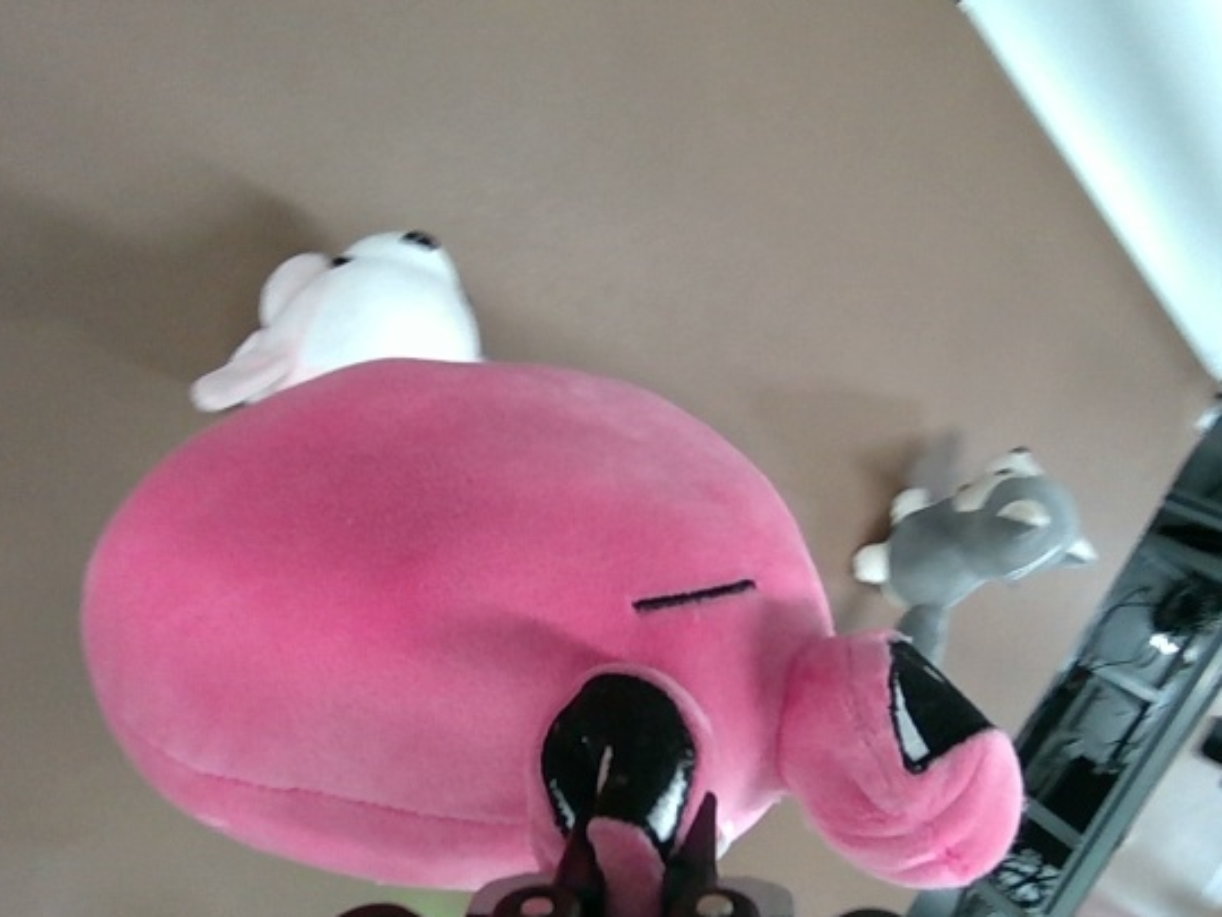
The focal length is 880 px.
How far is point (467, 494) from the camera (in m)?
0.174
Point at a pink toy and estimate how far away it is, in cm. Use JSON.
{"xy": [494, 648], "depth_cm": 16.7}
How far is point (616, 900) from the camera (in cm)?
12.7
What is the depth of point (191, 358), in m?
0.501
